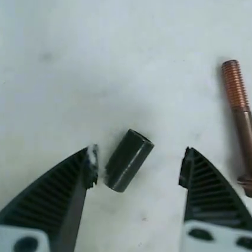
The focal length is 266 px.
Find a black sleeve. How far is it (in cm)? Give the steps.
Position in the image: (128, 160)
Opposite edges: (108, 187), (143, 135)
Size in the image = sqrt((143 - 108)^2 + (187 - 135)^2) = 63 px
Physical size ≈ 3.8 cm
Distance from the camera = focal length * physical size / size in the image = 266 * 3.8 / 63 = 16.0 cm
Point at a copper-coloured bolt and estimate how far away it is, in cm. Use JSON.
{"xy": [247, 130], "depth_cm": 15.5}
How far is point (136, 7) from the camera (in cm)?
17.4
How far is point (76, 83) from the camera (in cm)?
17.9
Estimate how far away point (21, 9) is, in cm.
18.7
